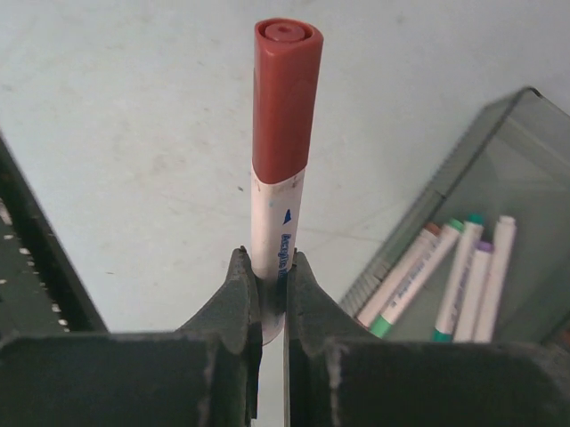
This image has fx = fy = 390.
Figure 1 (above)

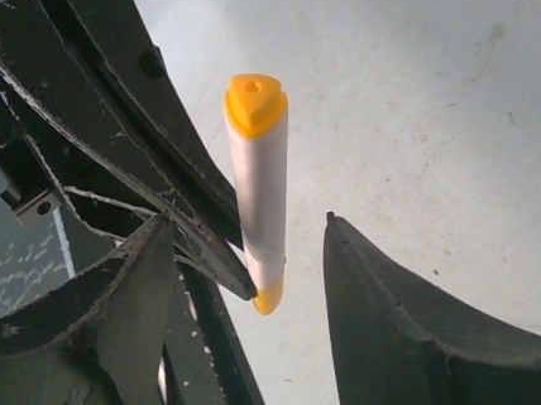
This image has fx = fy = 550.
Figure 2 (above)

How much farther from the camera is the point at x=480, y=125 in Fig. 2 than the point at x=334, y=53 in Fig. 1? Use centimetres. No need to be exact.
4 centimetres

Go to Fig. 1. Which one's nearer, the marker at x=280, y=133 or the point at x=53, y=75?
the marker at x=280, y=133

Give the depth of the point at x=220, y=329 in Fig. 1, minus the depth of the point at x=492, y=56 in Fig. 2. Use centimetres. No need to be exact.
-26 centimetres

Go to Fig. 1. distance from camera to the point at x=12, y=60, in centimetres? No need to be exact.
30 centimetres

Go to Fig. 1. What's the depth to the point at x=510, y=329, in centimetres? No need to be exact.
31 centimetres

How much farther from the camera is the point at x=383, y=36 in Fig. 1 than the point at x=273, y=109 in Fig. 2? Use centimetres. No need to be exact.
18 centimetres

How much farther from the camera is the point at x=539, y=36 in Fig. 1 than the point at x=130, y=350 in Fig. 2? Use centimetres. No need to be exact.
19 centimetres

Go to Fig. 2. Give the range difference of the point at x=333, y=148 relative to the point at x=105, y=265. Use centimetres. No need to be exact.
29 centimetres

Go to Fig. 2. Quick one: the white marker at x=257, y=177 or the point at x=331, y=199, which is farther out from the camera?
the point at x=331, y=199

